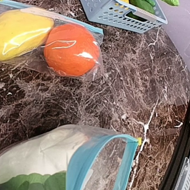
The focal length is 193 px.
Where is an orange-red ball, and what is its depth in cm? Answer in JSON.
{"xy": [69, 49], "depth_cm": 22.2}
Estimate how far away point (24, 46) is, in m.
0.210
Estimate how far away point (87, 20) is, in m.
0.351
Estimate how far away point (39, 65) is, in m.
0.267
